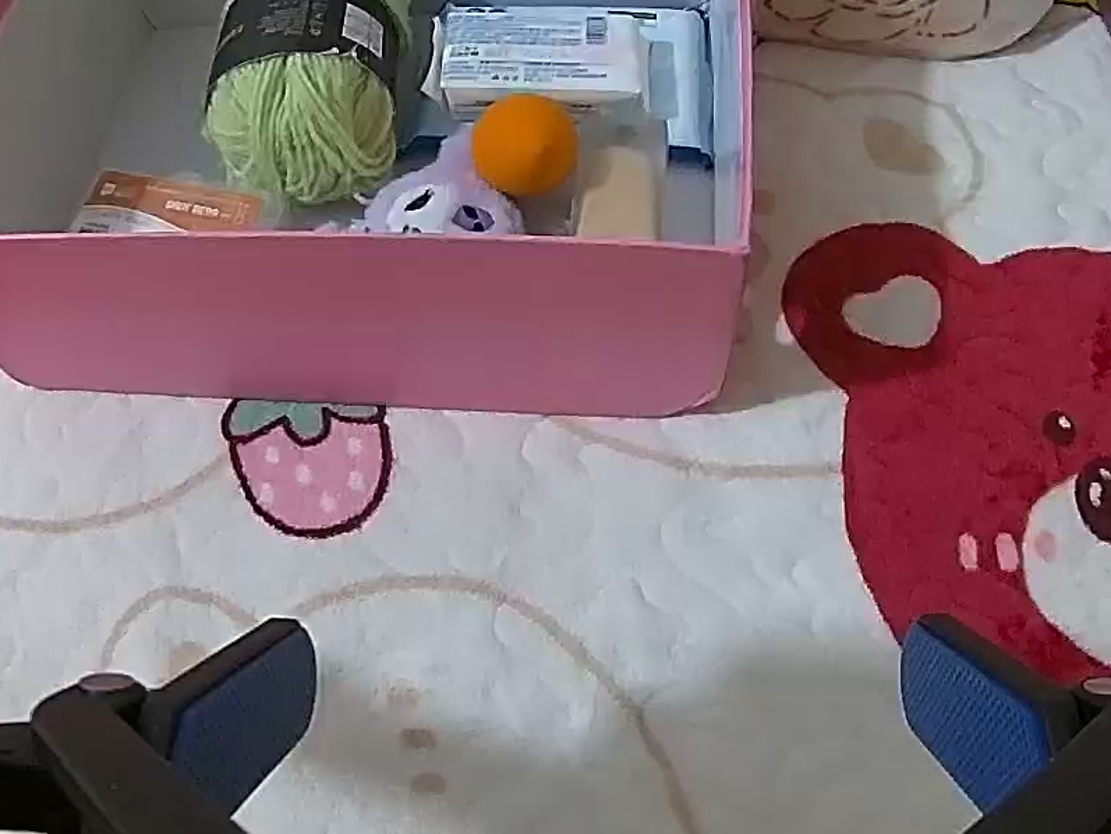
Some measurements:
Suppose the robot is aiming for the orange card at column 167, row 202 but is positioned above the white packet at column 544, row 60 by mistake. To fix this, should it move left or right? left
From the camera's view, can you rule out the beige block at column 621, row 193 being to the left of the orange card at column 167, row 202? yes
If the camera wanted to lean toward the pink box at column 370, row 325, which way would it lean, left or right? left
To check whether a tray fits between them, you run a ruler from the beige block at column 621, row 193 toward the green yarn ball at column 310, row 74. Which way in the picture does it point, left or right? left
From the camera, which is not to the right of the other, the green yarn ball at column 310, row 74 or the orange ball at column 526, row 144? the green yarn ball
